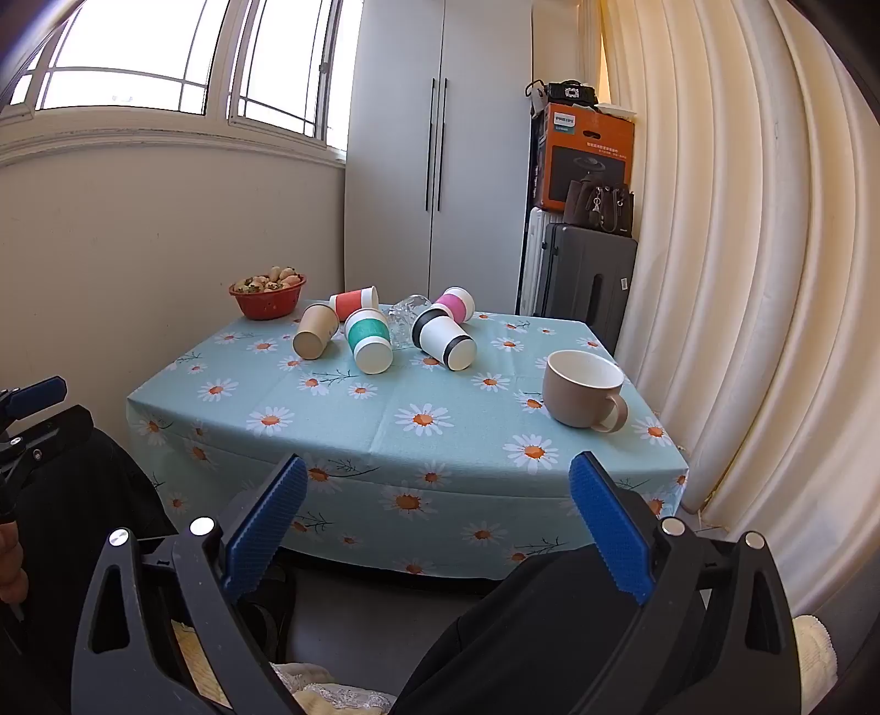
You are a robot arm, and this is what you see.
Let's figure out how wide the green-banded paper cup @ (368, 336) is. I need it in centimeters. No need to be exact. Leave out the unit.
6
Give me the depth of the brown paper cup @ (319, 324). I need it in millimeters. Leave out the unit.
518
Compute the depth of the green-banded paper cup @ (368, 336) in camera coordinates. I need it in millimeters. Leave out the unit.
473
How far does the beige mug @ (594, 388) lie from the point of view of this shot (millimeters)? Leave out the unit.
340
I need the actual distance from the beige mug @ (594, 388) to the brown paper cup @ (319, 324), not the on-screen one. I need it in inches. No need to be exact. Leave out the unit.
16
